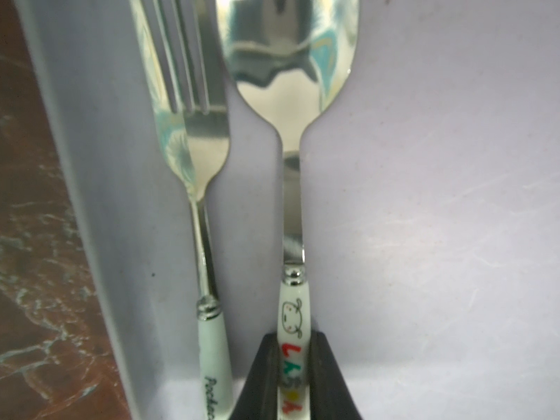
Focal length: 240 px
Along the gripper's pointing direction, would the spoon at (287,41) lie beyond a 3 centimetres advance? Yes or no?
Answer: No
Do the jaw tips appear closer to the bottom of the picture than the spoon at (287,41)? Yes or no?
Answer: Yes
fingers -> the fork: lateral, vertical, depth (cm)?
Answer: 3.2 centimetres left, 7.7 centimetres up, 1.6 centimetres forward
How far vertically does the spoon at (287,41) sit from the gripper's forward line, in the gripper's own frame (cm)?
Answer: 9.8 centimetres up
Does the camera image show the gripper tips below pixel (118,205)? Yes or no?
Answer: Yes
